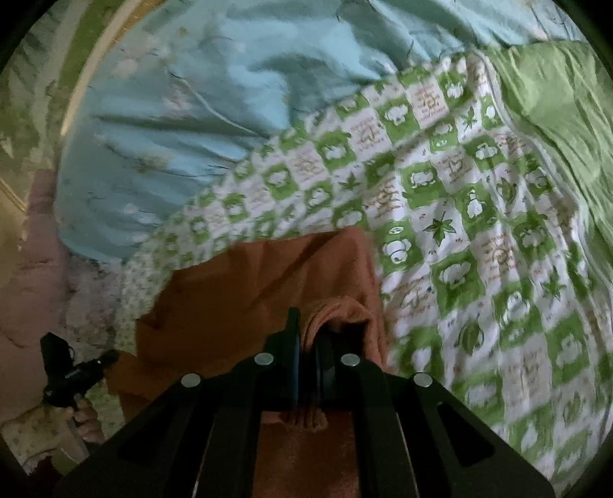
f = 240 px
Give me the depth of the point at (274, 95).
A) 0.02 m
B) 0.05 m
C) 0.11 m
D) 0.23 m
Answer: D) 0.23 m
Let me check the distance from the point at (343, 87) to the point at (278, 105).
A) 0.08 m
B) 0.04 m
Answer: A) 0.08 m
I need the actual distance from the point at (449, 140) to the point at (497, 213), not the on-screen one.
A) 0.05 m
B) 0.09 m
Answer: B) 0.09 m
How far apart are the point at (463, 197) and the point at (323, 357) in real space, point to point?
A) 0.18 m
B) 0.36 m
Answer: A) 0.18 m
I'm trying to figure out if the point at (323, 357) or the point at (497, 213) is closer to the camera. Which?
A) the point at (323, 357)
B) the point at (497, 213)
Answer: A) the point at (323, 357)
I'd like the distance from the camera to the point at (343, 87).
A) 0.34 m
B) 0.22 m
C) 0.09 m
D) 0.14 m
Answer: B) 0.22 m
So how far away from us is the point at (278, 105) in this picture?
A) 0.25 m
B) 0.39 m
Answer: A) 0.25 m
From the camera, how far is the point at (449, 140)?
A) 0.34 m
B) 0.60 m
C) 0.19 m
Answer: C) 0.19 m
